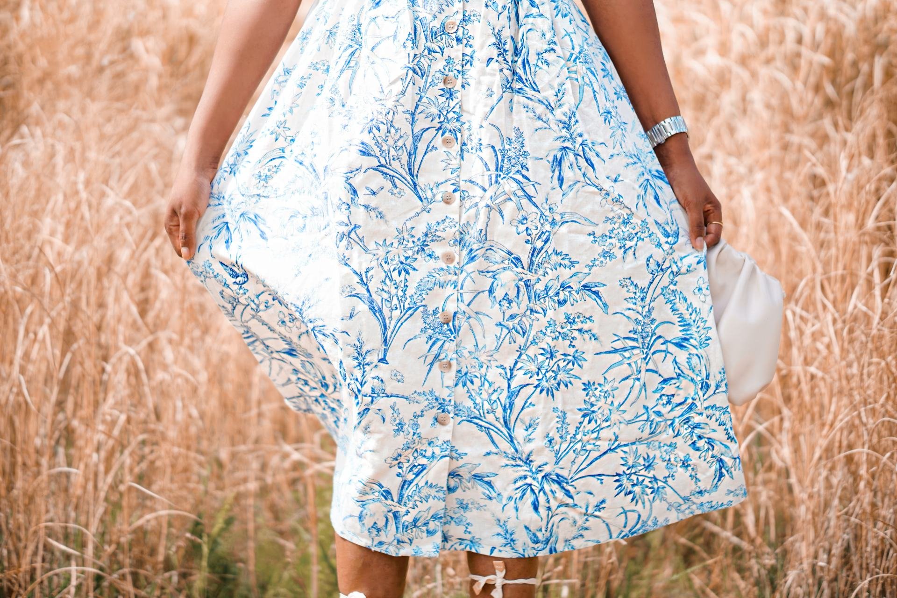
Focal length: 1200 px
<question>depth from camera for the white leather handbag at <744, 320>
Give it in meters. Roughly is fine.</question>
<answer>The depth is 1.60 meters.</answer>
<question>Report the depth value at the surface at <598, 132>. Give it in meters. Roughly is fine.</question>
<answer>I'd estimate 1.55 meters.</answer>
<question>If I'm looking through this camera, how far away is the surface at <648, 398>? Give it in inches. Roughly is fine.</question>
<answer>61 inches from the camera.</answer>
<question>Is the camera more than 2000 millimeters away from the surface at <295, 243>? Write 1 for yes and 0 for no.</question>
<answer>0</answer>
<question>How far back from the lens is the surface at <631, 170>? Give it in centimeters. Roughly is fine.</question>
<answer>156 centimeters or so.</answer>
